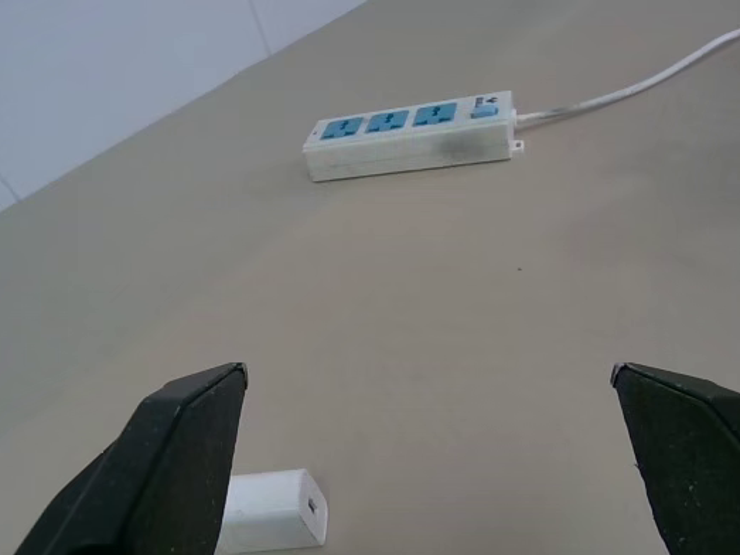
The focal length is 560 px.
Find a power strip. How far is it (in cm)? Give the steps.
Location: (461, 130)
Edges: (305, 154), (515, 124)
Size in the image = √((515 - 305)² + (154 - 124)²) = 212 px
Actual size ≈ 15.6 cm
Distance = focal length · actual size / size in the image = 560 · 15.6 / 212 = 41.2 cm
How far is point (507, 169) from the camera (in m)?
0.40
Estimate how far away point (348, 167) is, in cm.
43.0
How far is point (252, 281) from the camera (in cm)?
37.8
